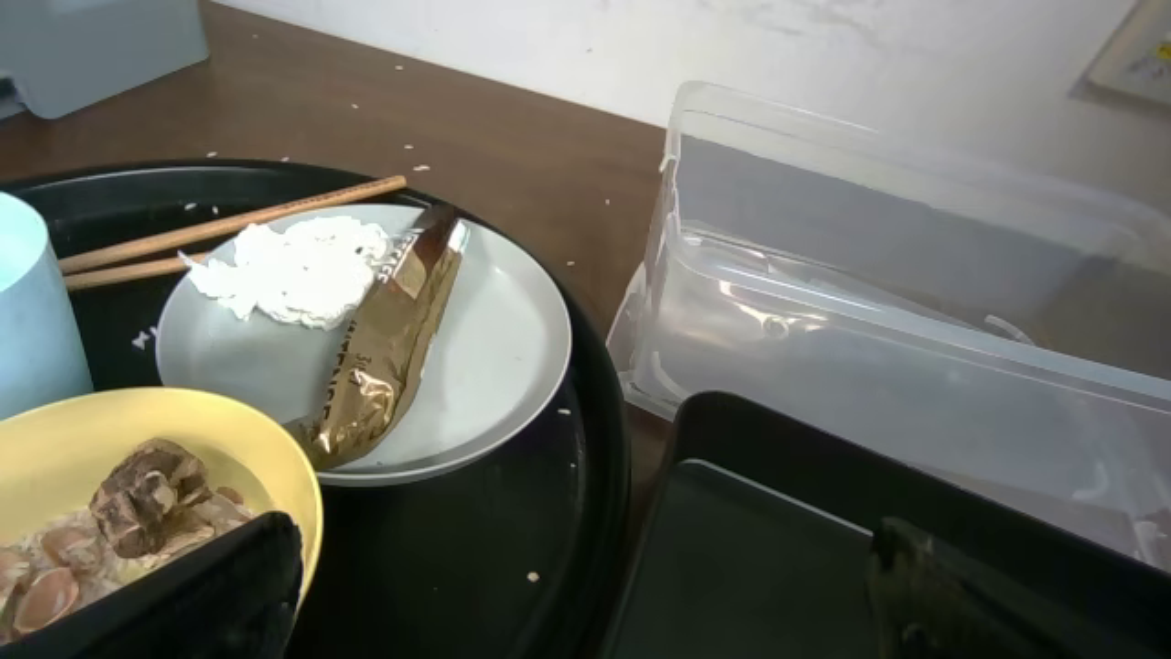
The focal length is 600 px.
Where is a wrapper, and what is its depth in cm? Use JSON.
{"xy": [390, 339], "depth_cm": 26.6}
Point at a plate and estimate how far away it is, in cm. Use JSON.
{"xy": [494, 357], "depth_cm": 30.8}
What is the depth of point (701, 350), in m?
0.275
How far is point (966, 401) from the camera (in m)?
0.269
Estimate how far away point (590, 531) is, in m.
0.246
